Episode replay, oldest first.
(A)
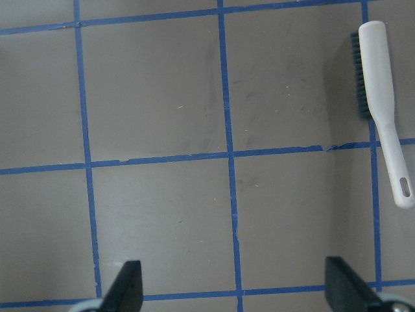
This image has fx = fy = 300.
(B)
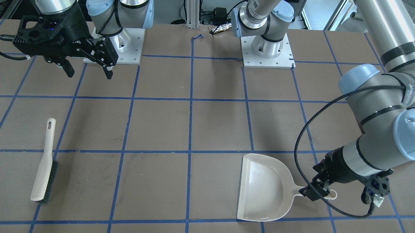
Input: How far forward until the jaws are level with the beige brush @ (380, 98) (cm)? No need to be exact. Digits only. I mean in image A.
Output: 30
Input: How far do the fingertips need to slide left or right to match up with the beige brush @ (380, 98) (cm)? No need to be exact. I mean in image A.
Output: right 24
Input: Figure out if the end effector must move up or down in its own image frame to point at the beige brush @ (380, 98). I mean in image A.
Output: up
